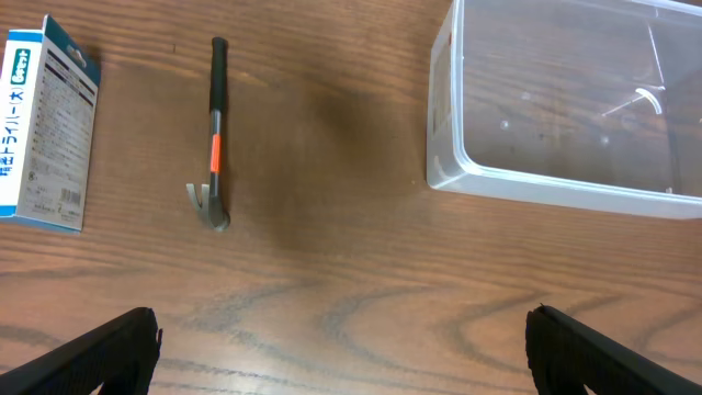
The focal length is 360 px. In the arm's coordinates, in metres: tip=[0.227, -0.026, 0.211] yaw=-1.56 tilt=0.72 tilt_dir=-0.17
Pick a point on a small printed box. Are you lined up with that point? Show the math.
Small printed box: pixel (49, 82)
Going straight down, the gripper lands at: (310, 298)
Gap right in the image ≈ -0.196 m
Gap up in the image ≈ 0.149 m
Image right, in the arm's axes = (cos(yaw), sin(yaw)) = (cos(-1.56), sin(-1.56)) = (0.011, -1.000)
Image up, in the arm's axes = (-sin(yaw), cos(yaw)) = (1.000, 0.011)
Move = gap right * image right + gap up * image up = -0.196 * (0.011, -1.000) + 0.149 * (1.000, 0.011) = (0.147, 0.198) m
Goal = tip + move = (0.227, -0.026) + (0.147, 0.198) = (0.374, 0.172) m
Length of the move = sqrt(0.147^2 + 0.198^2) = 0.247 m
Lined up (within 0.02 m)? 0.247 >= 0.02, so no
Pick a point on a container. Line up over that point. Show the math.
Container: pixel (564, 126)
Going straight down, the gripper lands at: (310, 298)
Gap right in the image ≈ 0.268 m
Gap up in the image ≈ 0.183 m
Image right, in the arm's axes = (cos(yaw), sin(yaw)) = (cos(-1.56), sin(-1.56)) = (0.011, -1.000)
Image up, in the arm's axes = (-sin(yaw), cos(yaw)) = (1.000, 0.011)
Move = gap right * image right + gap up * image up = 0.268 * (0.011, -1.000) + 0.183 * (1.000, 0.011) = (0.186, -0.266) m
Goal = tip + move = (0.227, -0.026) + (0.186, -0.266) = (0.413, -0.292) m
Length of the move = sqrt(0.186^2 + (-0.266)^2) = 0.325 m
Lined up before the move (within 0.02 m)? 0.325 >= 0.02, so no
